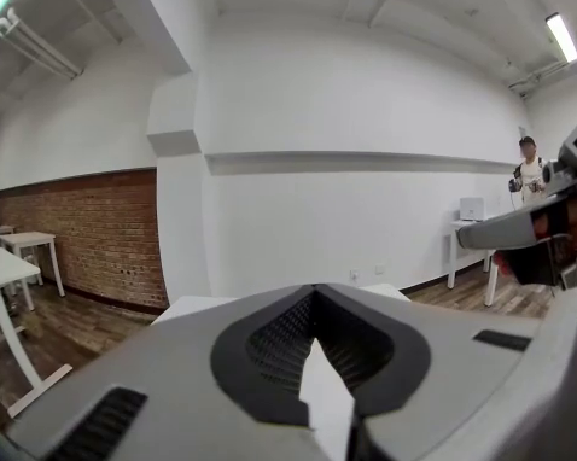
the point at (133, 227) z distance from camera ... 1.273m.
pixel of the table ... (192, 305)
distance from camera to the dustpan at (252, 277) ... Not in the image.
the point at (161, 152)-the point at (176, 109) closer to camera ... The point at (176, 109).
